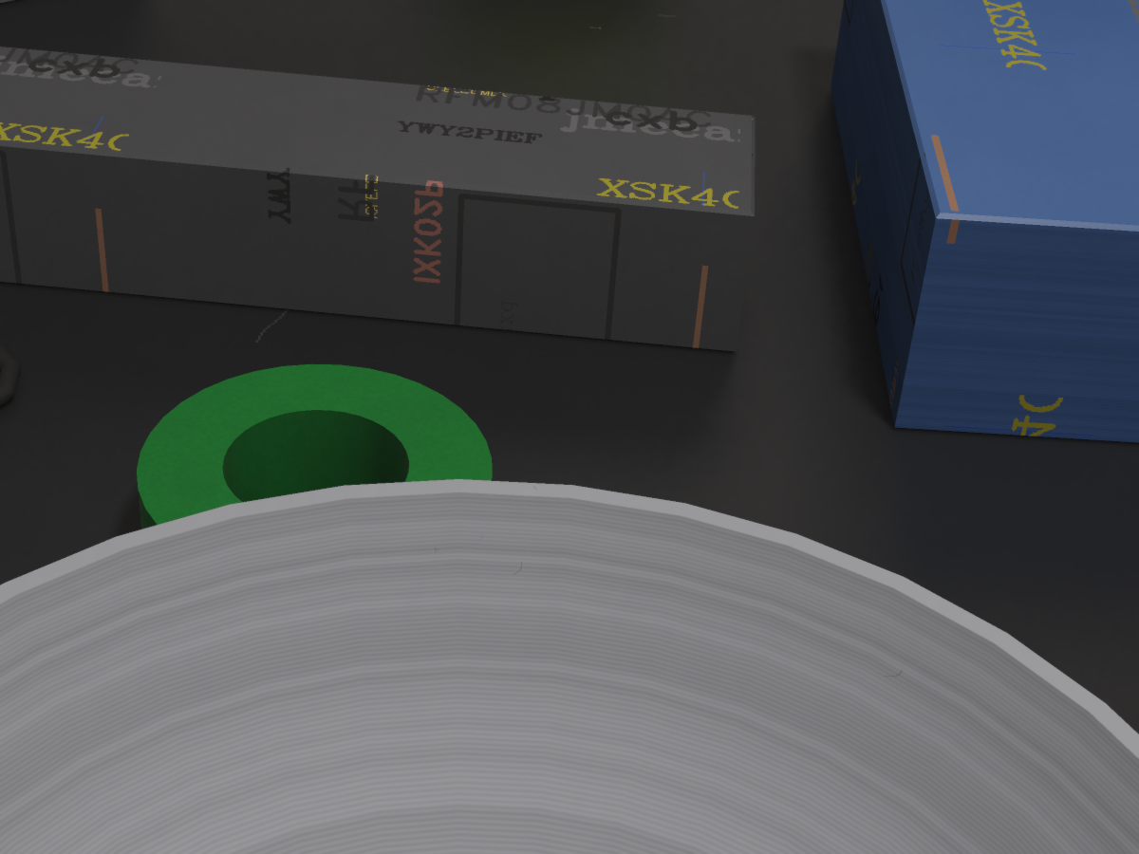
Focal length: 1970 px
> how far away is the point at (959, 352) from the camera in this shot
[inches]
14.9 in
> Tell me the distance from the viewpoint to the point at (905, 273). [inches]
15.3 in
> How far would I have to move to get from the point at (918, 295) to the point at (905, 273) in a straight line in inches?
0.6 in
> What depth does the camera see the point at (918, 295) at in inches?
14.7 in
